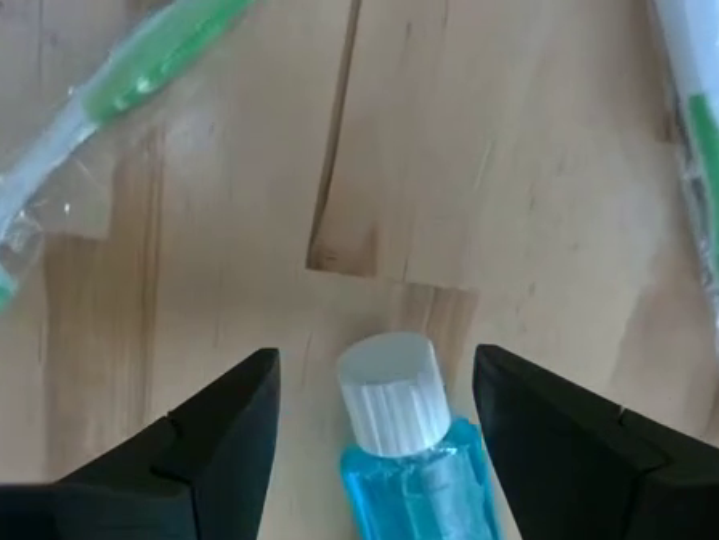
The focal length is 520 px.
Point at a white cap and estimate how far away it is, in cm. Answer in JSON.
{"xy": [390, 391], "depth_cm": 11.9}
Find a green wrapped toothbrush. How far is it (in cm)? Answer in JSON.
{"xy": [20, 192], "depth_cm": 10.8}
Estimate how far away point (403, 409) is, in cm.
12.0
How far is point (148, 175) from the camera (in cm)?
11.2
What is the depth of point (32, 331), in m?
0.119
